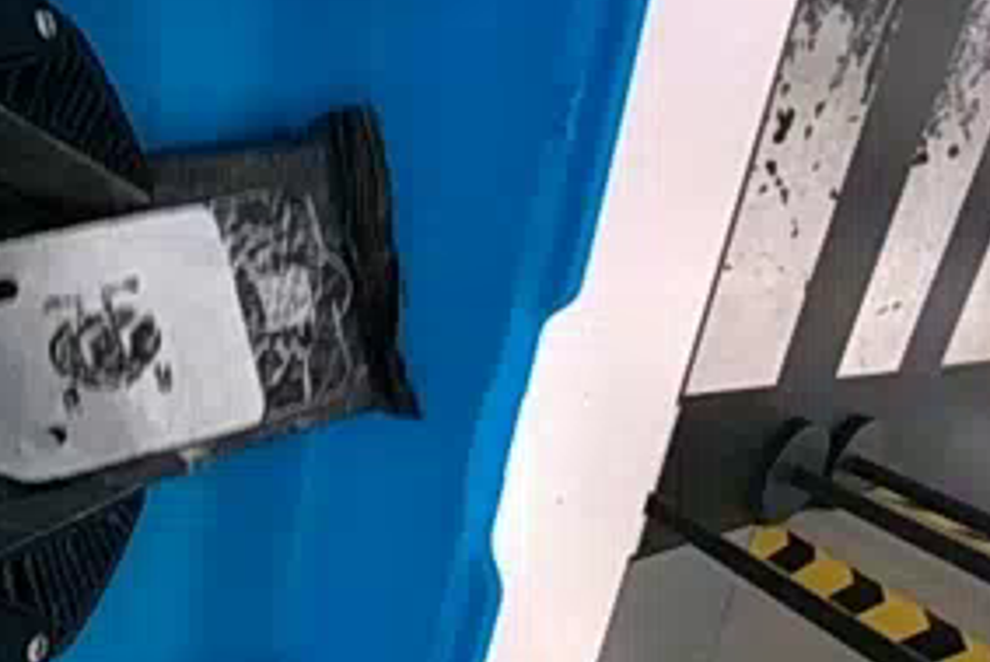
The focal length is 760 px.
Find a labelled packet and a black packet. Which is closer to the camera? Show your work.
Labelled packet: at (92, 345), depth ≈ 17.6 cm
Black packet: at (299, 194), depth ≈ 20.3 cm
Compare the depths: 17.6 < 20.3
Closer: labelled packet
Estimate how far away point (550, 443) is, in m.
0.337
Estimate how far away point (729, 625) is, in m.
2.309
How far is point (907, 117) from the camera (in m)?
1.923
